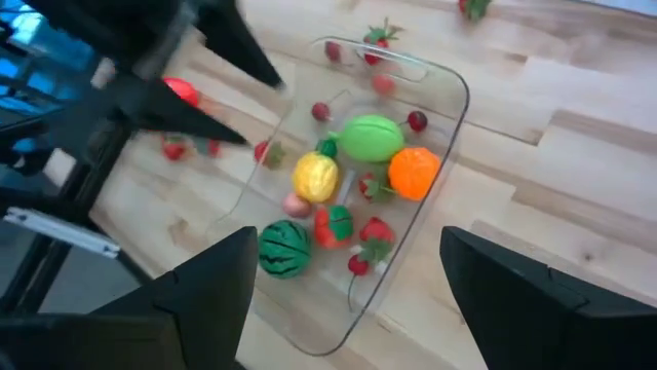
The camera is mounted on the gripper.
Which direction, right or left, is a sideways-moving arm going if it passes over the strawberry at pixel column 382, row 34 before the green blob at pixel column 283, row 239?
Answer: left
Suppose the picture is mirrored top-to-bottom. Is the green blob then to the right or left of the strawberry at pixel column 382, row 34?
Answer: left
With a gradient filter shading the lower part of the frame, which of the strawberry at pixel column 382, row 34 or the green blob receives heavier shading?
Answer: the green blob
